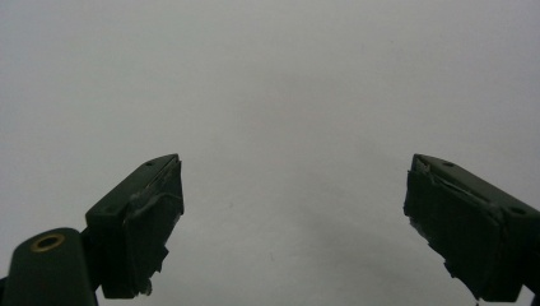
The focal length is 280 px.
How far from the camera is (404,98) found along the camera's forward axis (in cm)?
17.5

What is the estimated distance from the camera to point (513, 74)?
17.5 cm

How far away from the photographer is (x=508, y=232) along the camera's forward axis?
60mm

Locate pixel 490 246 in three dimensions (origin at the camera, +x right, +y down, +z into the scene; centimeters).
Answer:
(5.1, 2.2, 6.3)

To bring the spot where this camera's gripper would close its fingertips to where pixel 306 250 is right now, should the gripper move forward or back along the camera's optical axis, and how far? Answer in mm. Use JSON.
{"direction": "forward", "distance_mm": 29}

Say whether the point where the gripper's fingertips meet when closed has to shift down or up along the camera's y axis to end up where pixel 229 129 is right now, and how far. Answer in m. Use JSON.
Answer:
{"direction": "up", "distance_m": 0.022}

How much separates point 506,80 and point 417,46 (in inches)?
2.27

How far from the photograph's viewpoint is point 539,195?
0.141m

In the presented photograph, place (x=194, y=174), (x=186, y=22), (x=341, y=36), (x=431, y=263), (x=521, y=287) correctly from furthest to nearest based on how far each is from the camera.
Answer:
1. (x=186, y=22)
2. (x=341, y=36)
3. (x=194, y=174)
4. (x=431, y=263)
5. (x=521, y=287)

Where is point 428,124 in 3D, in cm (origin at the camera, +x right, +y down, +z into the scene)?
(9.6, -1.7, 16.5)

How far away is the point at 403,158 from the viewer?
158 mm

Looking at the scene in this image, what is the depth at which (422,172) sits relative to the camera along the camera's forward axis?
8.5cm

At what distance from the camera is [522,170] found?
147 millimetres

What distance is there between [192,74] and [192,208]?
0.102 m

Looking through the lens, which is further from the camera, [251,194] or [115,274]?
[251,194]

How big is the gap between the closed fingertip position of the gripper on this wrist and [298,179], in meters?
0.048

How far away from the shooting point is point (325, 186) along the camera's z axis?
155 millimetres

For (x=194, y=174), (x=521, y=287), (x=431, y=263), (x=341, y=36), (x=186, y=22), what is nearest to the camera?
(x=521, y=287)

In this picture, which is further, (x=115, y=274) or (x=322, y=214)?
(x=322, y=214)

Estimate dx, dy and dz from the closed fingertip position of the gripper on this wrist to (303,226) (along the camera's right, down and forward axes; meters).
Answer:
(0.009, 0.033, 0.035)

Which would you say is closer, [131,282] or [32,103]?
[131,282]

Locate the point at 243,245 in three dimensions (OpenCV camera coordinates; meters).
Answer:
(-0.014, 0.049, 0.146)

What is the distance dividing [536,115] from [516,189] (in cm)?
5.2

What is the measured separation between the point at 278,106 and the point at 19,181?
6.94 inches

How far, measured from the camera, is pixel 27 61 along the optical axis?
23.4cm

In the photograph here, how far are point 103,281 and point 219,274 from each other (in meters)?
0.083

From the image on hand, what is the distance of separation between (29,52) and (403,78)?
30.3cm
